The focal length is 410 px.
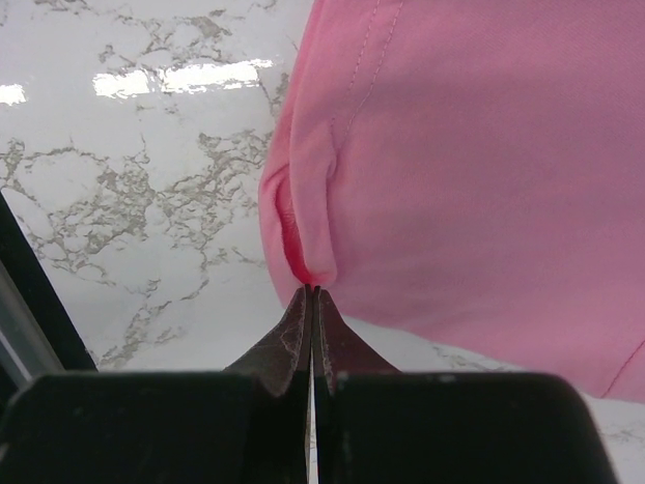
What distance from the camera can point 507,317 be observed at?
0.172 metres

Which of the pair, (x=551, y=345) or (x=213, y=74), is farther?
(x=551, y=345)

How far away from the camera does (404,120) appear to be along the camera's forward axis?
0.130m

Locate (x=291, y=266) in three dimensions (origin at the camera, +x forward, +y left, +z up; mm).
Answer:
(154, 12, -9)

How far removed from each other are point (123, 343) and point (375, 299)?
12.1 cm

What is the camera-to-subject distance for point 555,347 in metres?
0.178

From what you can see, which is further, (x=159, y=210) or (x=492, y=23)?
(x=159, y=210)

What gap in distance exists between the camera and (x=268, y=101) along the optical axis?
0.131m

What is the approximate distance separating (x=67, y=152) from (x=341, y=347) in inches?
4.73

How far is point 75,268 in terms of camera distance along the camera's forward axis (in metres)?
0.168

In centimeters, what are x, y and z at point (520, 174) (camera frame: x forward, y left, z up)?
(14.0, -6.8, 2.3)

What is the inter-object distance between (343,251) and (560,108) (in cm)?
8.6

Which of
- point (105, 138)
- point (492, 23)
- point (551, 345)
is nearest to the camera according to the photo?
point (492, 23)

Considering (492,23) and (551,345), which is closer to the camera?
(492,23)

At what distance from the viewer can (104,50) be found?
123 millimetres

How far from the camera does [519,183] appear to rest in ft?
0.465

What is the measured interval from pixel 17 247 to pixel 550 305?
0.225 m

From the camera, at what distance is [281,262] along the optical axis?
154 millimetres

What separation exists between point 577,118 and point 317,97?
3.29 inches

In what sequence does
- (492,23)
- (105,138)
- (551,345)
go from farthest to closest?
(551,345), (105,138), (492,23)

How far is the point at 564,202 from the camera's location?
145 millimetres

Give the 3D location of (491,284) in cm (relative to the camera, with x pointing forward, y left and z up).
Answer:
(16.3, -6.7, -1.7)

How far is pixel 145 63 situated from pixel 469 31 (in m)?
0.098
